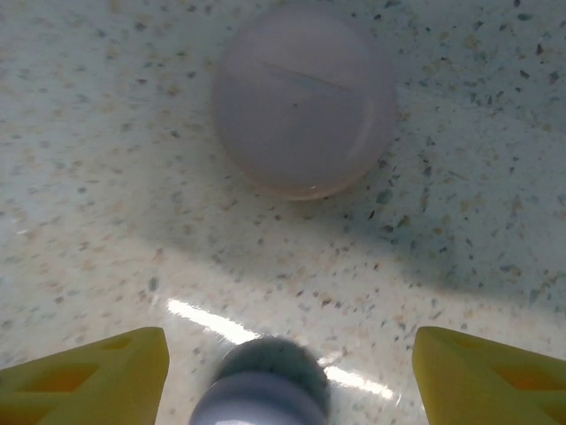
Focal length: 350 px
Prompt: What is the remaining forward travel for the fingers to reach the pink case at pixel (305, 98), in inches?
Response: 0.8 inches

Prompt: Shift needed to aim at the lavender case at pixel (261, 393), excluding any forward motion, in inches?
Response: left: 0.3 inches, down: 1.0 inches

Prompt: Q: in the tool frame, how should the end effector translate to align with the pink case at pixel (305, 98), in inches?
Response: right: 0.1 inches, up: 2.4 inches

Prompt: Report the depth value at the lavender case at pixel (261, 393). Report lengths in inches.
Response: 4.3 inches

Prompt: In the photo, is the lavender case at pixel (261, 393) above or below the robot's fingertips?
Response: below

